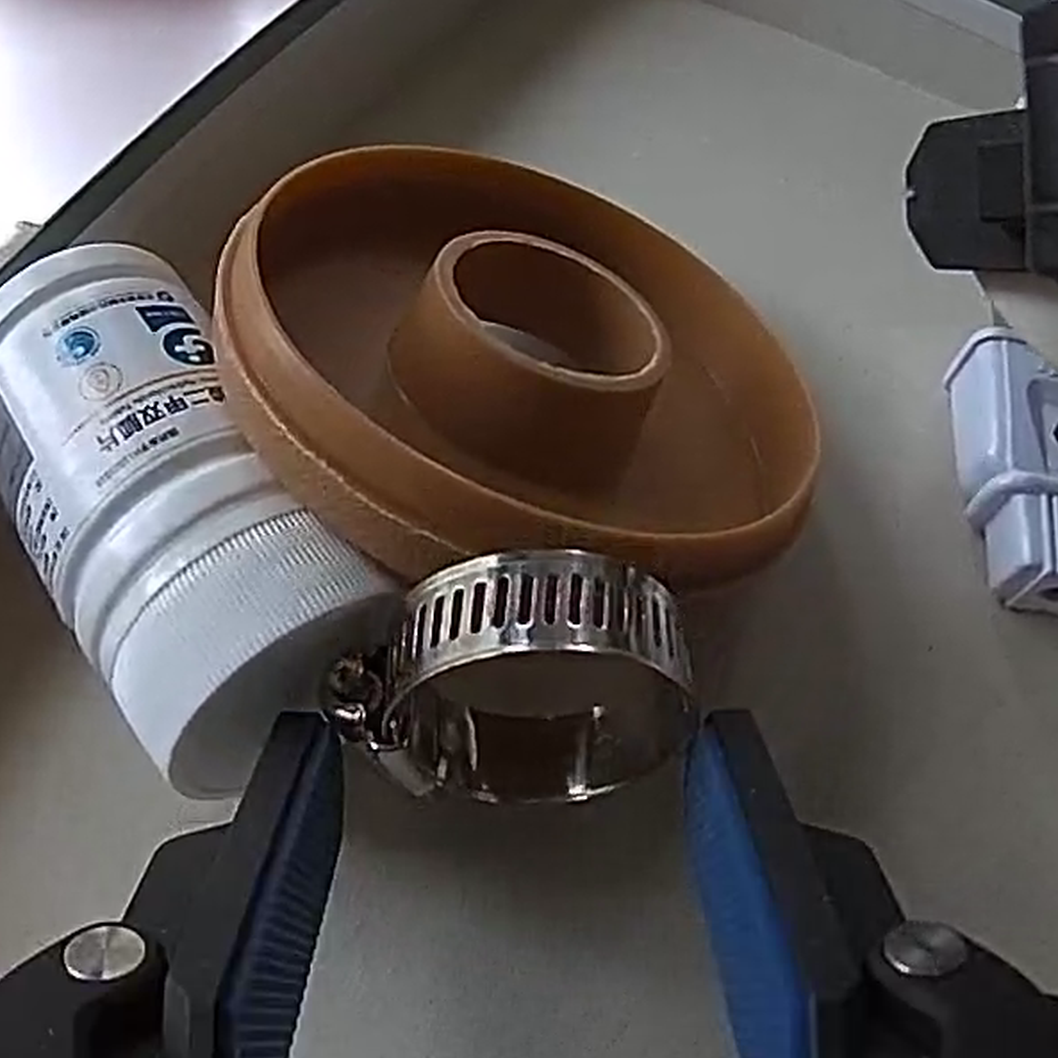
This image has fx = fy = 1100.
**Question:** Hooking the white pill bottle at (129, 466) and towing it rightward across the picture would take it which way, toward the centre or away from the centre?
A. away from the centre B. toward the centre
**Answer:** B

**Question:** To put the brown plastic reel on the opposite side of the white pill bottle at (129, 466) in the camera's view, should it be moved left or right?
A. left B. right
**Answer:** A

